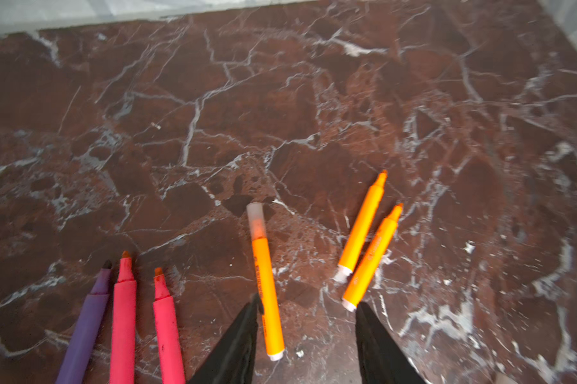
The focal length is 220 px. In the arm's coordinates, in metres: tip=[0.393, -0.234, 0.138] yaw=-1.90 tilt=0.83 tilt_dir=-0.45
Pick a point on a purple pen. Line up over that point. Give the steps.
Purple pen: pixel (95, 303)
Spot straight below the gripper: (288, 294)
Offset right in the picture ≈ -0.163 m
Offset up in the picture ≈ -0.003 m
Picture right, in the arm's axes = (cos(yaw), sin(yaw)) = (cos(-1.90), sin(-1.90)) = (-0.323, -0.946)
Picture up, in the arm's axes = (-sin(yaw), cos(yaw)) = (0.946, -0.323)
Move = offset right × picture right + offset up × picture up = -0.163 × (-0.323, -0.946) + (-0.003) × (0.946, -0.323) = (0.050, 0.155) m
Goal = tip + move = (0.393, -0.234) + (0.050, 0.155) = (0.443, -0.079) m
Length of the move = √(0.050² + 0.155²) = 0.163 m
Lined up already (within 0.02 m)? 0.163 ≥ 0.02, so no
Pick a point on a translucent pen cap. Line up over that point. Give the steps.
Translucent pen cap: pixel (255, 207)
Spot straight below the gripper: (288, 294)
Offset right in the picture ≈ -0.037 m
Offset up in the picture ≈ 0.078 m
Picture right, in the arm's axes = (cos(yaw), sin(yaw)) = (cos(-1.90), sin(-1.90)) = (-0.323, -0.946)
Picture up, in the arm's axes = (-sin(yaw), cos(yaw)) = (0.946, -0.323)
Move = offset right × picture right + offset up × picture up = -0.037 × (-0.323, -0.946) + 0.078 × (0.946, -0.323) = (0.086, 0.010) m
Goal = tip + move = (0.393, -0.234) + (0.086, 0.010) = (0.479, -0.224) m
Length of the move = √(0.086² + 0.010²) = 0.087 m
Lined up already (within 0.02 m)? 0.087 ≥ 0.02, so no
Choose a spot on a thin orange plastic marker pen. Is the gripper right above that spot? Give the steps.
Thin orange plastic marker pen: pixel (272, 329)
Spot straight below the gripper: (288, 294)
Offset right in the picture ≈ -0.015 m
Offset up in the picture ≈ -0.025 m
Picture right, in the arm's axes = (cos(yaw), sin(yaw)) = (cos(-1.90), sin(-1.90)) = (-0.323, -0.946)
Picture up, in the arm's axes = (-sin(yaw), cos(yaw)) = (0.946, -0.323)
Move = offset right × picture right + offset up × picture up = -0.015 × (-0.323, -0.946) + (-0.025) × (0.946, -0.323) = (-0.019, 0.022) m
Goal = tip + move = (0.393, -0.234) + (-0.019, 0.022) = (0.374, -0.212) m
Length of the move = √((-0.019)² + 0.022²) = 0.029 m
Lined up (within 0.02 m)? 0.029 ≥ 0.02, so no
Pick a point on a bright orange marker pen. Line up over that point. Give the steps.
Bright orange marker pen: pixel (373, 198)
Spot straight below the gripper: (288, 294)
Offset right in the picture ≈ 0.091 m
Offset up in the picture ≈ 0.092 m
Picture right, in the arm's axes = (cos(yaw), sin(yaw)) = (cos(-1.90), sin(-1.90)) = (-0.323, -0.946)
Picture up, in the arm's axes = (-sin(yaw), cos(yaw)) = (0.946, -0.323)
Move = offset right × picture right + offset up × picture up = 0.091 × (-0.323, -0.946) + 0.092 × (0.946, -0.323) = (0.058, -0.116) m
Goal = tip + move = (0.393, -0.234) + (0.058, -0.116) = (0.451, -0.350) m
Length of the move = √(0.058² + (-0.116)²) = 0.130 m
Lined up already (within 0.02 m)? 0.130 ≥ 0.02, so no
